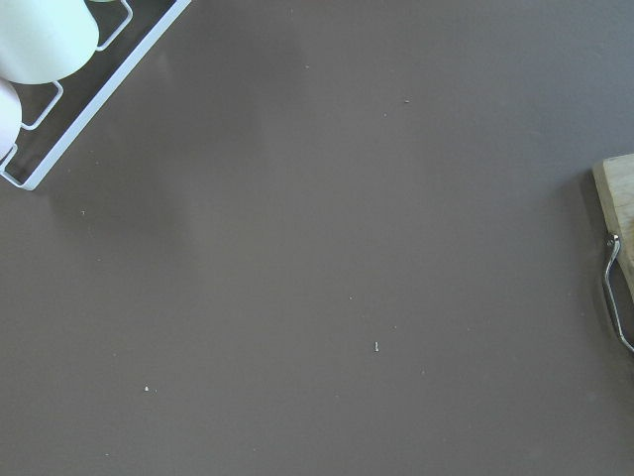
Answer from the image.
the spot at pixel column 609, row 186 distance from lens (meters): 0.376
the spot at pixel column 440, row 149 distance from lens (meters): 0.390
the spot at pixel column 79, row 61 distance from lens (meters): 0.302
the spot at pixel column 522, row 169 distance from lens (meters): 0.390
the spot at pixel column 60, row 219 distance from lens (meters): 0.379
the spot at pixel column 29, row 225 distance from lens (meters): 0.378
